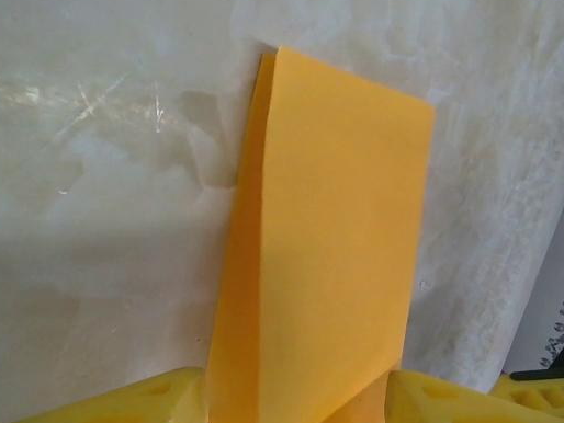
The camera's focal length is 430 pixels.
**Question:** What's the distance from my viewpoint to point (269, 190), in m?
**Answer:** It's about 0.105 m away.

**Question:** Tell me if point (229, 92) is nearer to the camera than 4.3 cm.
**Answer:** no

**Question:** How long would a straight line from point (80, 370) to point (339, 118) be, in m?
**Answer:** Around 0.088 m, point to point.

